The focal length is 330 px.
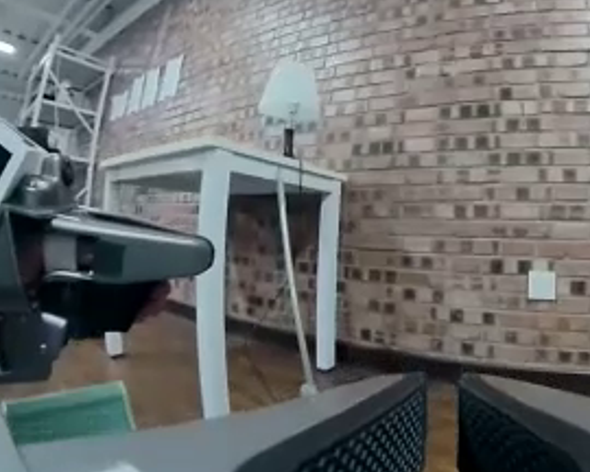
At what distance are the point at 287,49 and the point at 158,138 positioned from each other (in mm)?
1158

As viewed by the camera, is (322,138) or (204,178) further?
(322,138)

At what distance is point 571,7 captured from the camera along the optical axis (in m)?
0.713

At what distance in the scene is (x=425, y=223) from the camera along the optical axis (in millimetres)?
1085

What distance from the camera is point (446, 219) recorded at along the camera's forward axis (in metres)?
1.032

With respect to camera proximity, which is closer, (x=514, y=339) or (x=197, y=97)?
(x=514, y=339)

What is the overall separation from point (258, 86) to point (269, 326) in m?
1.155

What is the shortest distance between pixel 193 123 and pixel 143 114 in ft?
2.451

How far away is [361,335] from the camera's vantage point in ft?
4.115

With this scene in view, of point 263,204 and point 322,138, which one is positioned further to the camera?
point 263,204

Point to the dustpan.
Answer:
(66,416)

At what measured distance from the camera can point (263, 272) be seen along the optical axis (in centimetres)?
159.1

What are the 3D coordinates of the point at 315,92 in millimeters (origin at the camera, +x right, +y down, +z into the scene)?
(49, -504, 1148)

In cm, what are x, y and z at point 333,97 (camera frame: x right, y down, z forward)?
(13.3, -58.6, 136.1)

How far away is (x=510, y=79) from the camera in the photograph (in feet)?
2.876

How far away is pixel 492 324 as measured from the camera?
3.037 feet

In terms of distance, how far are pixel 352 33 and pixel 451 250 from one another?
103.1 cm

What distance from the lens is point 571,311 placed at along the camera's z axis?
0.754 m
